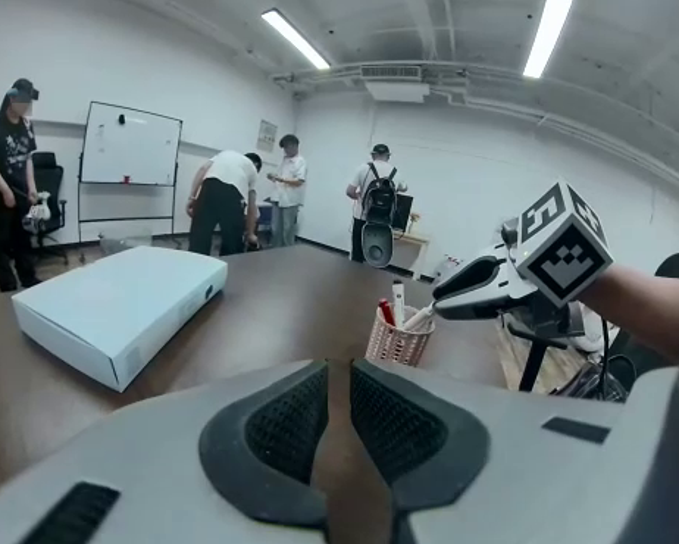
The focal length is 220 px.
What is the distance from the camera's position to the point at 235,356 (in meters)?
0.305

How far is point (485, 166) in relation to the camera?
2.908 meters

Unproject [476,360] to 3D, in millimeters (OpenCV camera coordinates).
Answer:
(278, 186, 400)

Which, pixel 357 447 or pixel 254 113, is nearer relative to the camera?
pixel 357 447

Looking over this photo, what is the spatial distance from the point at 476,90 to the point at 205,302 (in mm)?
4225

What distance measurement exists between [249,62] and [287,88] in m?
1.082

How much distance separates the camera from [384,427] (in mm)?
86

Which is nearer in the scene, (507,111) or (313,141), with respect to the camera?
(507,111)

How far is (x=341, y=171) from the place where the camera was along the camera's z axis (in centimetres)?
396.8

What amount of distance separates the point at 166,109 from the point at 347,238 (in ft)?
11.771

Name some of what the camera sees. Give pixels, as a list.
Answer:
- whiteboard (130, 144)

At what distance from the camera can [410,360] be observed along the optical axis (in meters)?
0.305

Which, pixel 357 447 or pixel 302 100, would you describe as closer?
pixel 357 447

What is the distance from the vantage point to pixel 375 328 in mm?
326

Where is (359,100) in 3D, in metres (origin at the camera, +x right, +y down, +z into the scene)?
(0.385, -3.273, 3.526)

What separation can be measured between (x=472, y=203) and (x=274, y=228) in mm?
3087

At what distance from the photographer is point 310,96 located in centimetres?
390.3

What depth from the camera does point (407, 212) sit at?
2.856m
